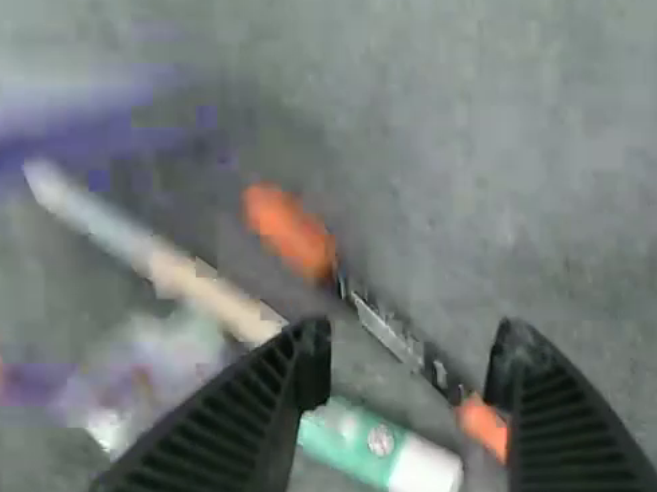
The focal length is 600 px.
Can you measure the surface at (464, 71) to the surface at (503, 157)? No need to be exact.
4 cm.

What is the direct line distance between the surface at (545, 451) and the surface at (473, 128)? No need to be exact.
18 cm.

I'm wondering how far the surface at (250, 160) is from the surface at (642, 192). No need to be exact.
16 cm.

